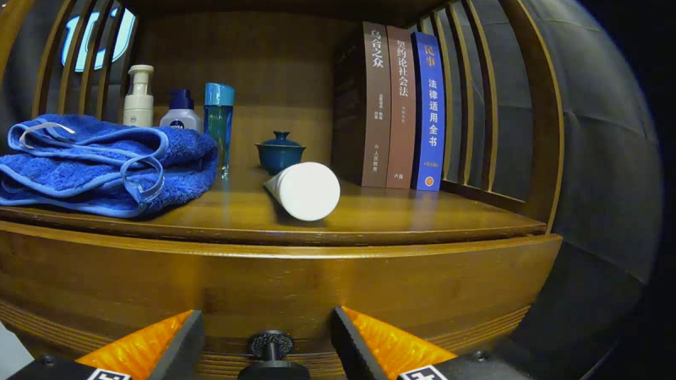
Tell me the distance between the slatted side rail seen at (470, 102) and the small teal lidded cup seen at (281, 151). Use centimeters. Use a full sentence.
The slatted side rail seen at (470, 102) and the small teal lidded cup seen at (281, 151) are 27.5 cm apart.

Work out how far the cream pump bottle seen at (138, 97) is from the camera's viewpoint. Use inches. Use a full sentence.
From the viewpoint of this photo, the cream pump bottle seen at (138, 97) is 10.8 in away.

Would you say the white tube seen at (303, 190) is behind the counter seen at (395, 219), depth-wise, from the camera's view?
Nope.

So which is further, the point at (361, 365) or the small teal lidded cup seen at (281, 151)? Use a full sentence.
Seen from the camera, of the point at (361, 365) and the small teal lidded cup seen at (281, 151) the further one is the small teal lidded cup seen at (281, 151).

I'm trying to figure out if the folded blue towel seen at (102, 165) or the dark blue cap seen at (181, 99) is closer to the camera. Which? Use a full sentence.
When the folded blue towel seen at (102, 165) and the dark blue cap seen at (181, 99) are compared by distance to the camera, the closer is the folded blue towel.

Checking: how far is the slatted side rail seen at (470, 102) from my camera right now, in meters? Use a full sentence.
The distance from the camera to the slatted side rail seen at (470, 102) is 0.335 m.

